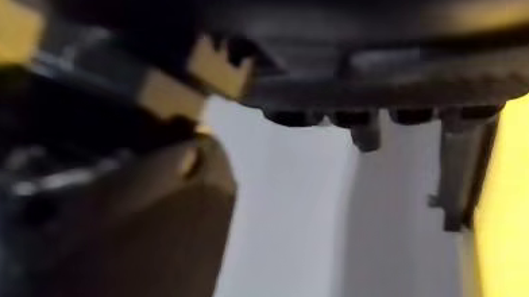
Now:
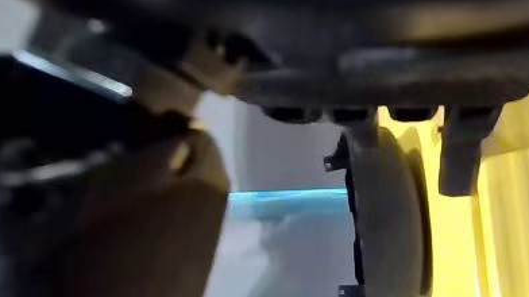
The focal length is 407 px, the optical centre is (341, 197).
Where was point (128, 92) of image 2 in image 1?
moved
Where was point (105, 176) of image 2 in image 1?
on the gripper
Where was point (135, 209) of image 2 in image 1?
on the gripper
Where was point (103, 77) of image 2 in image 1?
moved
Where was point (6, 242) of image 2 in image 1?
on the gripper
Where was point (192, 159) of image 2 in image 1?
on the gripper
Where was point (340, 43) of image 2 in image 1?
on the gripper
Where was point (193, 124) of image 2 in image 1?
on the gripper
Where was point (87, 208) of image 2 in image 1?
on the gripper
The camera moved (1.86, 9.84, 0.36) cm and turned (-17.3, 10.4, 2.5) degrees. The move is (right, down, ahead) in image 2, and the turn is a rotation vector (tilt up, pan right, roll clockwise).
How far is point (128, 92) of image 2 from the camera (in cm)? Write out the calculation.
In image 1: it moved, so can't triangulate
Depth by eye: about 5.4 cm
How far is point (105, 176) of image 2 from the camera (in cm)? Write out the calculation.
In image 1: it moves with the camera, so can't triangulate
Depth by eye: about 4.8 cm
